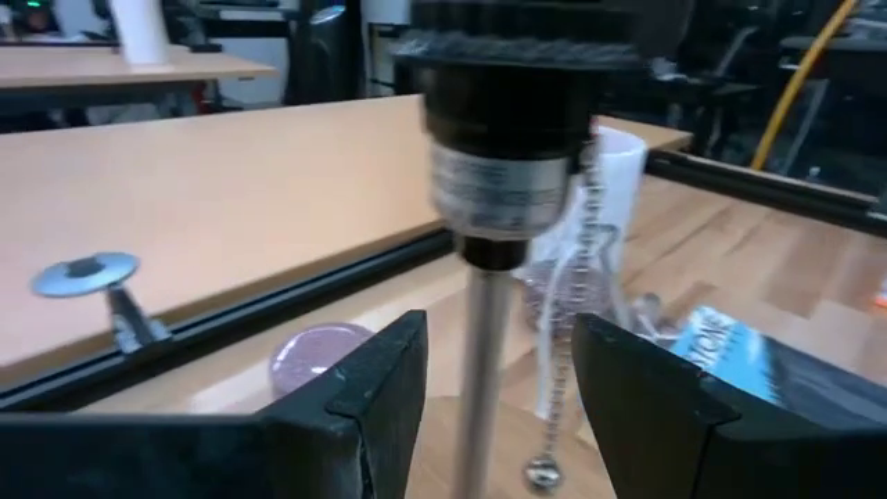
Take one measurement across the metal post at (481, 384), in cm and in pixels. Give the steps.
Actual size ≈ 1.0 cm
Opposite edges: (462, 383), (498, 386)
Size in the image = √((498 − 462)² + (386 − 383)²) = 36 px
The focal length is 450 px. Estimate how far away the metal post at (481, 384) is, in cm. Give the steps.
Distance from the camera = focal length × actual size / size in the image = 450 × 1.0 / 36 = 12.5 cm
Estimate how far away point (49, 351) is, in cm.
29.9
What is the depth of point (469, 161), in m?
0.088
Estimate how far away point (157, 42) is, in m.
1.754
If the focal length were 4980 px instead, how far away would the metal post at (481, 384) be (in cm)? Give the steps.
Distance from the camera = focal length × actual size / size in the image = 4980 × 1.0 / 36 = 138.3 cm
